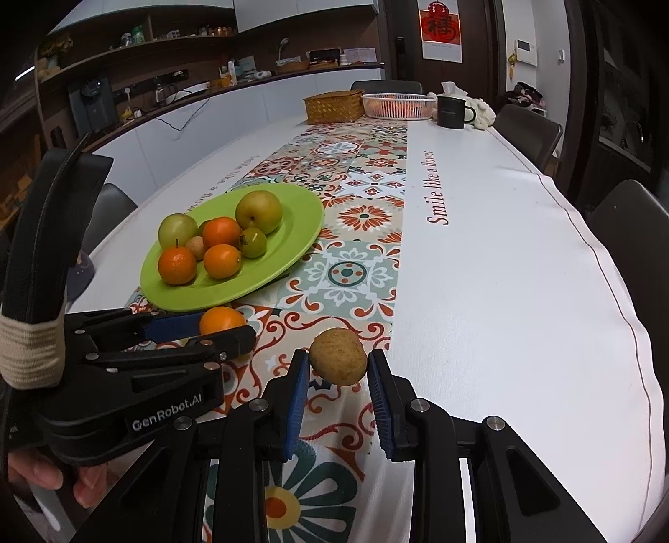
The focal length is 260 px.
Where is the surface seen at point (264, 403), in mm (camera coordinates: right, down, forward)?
(-25, 39, 77)

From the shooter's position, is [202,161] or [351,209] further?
[202,161]

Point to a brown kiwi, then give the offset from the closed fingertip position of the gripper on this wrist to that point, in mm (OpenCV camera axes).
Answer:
(338,356), offset (-1, -8, -25)

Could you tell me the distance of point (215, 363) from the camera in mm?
106

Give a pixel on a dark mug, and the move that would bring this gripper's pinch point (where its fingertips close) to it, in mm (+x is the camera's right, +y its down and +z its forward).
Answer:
(451, 113), offset (319, -530, 428)

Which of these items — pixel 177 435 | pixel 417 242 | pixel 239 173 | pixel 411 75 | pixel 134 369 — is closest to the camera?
pixel 177 435

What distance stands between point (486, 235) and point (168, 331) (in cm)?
29.7

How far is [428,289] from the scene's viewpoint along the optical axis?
7.72 inches

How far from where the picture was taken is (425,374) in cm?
14.9

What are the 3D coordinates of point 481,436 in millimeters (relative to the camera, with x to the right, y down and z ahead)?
(45, 47, 62)

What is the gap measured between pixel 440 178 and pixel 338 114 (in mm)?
527

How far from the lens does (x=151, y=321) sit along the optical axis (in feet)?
0.444

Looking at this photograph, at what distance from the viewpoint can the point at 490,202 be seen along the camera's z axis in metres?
0.283

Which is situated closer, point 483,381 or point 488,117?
point 483,381

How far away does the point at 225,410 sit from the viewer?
5.60 inches

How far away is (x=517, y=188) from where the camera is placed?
1.035 ft

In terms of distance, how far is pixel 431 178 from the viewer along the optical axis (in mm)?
337

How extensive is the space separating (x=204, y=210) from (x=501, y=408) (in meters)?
0.387

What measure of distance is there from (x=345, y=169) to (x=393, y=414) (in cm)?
38.4
